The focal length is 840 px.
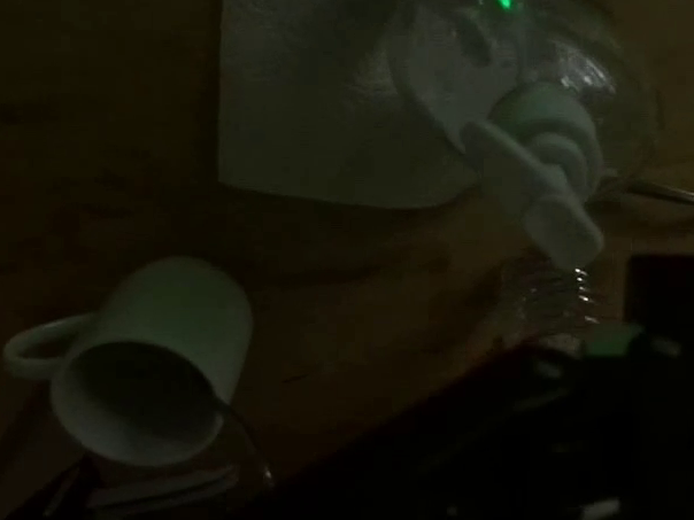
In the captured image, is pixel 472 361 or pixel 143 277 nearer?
pixel 143 277

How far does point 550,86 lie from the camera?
0.225m

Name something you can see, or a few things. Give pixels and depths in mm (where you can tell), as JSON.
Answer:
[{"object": "pump bottle", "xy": [525, 80], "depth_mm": 233}, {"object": "water bottle", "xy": [553, 297]}]

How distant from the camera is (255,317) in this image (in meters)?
0.528

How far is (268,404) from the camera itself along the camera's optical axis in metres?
0.561

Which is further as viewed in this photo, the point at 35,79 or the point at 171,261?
the point at 171,261

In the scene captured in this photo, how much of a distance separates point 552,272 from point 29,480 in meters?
0.663

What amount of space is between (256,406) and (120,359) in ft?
0.382

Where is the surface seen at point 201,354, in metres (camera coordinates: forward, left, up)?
(0.429, 0.068, -0.045)

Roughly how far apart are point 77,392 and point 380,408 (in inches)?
7.41

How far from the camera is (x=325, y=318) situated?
523mm

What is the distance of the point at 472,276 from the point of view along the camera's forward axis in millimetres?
497

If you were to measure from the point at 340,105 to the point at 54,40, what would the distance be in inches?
5.66

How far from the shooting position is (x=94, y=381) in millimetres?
458

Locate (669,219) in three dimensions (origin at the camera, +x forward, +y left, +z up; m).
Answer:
(0.469, -0.188, 0.023)

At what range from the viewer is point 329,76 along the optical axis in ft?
1.440

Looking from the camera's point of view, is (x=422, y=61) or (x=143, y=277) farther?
(x=143, y=277)

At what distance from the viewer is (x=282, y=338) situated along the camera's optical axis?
534 mm
